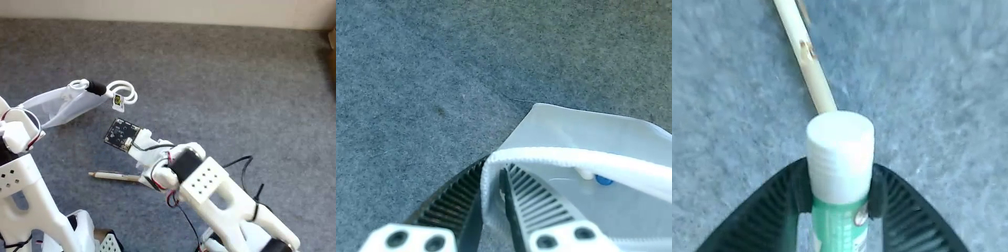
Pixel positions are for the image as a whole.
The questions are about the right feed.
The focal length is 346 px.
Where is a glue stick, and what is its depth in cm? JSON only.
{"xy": [839, 142], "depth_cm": 10.6}
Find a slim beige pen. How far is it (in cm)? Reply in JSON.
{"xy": [792, 19], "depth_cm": 18.6}
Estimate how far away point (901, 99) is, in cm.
20.3
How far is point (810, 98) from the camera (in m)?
0.197
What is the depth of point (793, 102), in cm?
19.6
